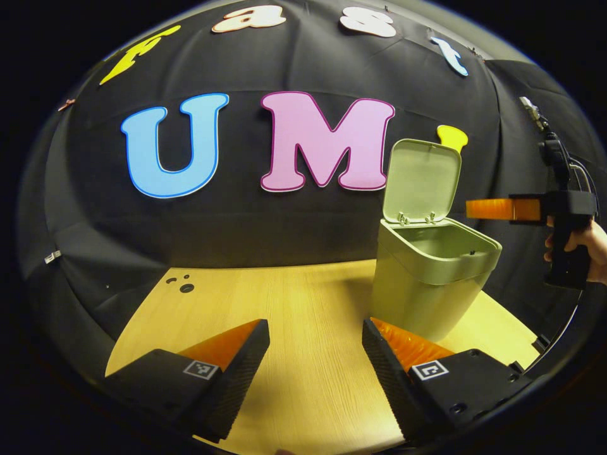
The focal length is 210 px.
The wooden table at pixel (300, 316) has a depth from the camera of 18.2 inches.
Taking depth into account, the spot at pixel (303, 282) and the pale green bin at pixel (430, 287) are 16.3 inches apart.
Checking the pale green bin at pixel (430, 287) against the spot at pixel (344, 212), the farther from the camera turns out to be the spot at pixel (344, 212).
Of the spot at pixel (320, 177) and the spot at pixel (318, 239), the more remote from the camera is the spot at pixel (318, 239).
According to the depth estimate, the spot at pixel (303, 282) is 23.6 inches from the camera.
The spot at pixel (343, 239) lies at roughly 24.7 inches from the camera.
